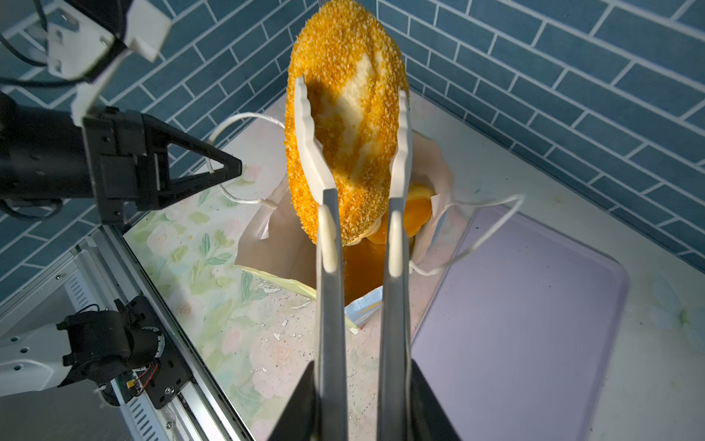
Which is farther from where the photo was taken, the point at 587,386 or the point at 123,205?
the point at 587,386

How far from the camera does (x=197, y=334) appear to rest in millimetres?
477

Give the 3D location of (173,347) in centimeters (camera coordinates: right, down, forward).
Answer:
(-34.7, 20.3, 46.4)

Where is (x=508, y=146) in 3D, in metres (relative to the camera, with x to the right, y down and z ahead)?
(0.333, -0.176, 0.551)

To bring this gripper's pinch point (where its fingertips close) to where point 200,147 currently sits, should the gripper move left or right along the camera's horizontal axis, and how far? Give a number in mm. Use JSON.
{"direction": "left", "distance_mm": 136}

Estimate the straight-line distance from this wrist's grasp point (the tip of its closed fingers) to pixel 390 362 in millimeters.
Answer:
29

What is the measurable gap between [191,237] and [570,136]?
0.78 meters

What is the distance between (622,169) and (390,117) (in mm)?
508

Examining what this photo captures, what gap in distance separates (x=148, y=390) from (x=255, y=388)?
0.20 metres

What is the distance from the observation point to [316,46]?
0.15 metres

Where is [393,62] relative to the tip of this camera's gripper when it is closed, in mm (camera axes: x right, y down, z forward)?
(22, -145, 54)

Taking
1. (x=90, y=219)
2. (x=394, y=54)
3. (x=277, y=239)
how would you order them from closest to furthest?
(x=394, y=54) < (x=277, y=239) < (x=90, y=219)

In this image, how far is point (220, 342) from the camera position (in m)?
0.47

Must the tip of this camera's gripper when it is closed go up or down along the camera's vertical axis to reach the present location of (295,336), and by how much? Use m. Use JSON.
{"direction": "down", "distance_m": 0.130}

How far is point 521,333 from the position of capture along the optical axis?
0.42 m

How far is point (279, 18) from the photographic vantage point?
0.59m

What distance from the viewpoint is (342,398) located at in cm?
6.7

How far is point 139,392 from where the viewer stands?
1.476 ft

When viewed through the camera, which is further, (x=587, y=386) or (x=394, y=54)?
(x=587, y=386)

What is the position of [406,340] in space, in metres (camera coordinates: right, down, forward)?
(0.014, 0.030, 0.074)

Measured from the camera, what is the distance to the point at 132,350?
0.41m

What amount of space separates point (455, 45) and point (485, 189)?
0.27m

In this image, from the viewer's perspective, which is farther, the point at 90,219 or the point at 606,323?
the point at 90,219

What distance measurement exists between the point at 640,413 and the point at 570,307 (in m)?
0.16

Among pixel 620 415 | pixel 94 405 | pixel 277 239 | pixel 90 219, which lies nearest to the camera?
pixel 277 239

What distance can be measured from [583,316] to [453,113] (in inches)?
18.23

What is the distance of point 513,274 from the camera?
451mm
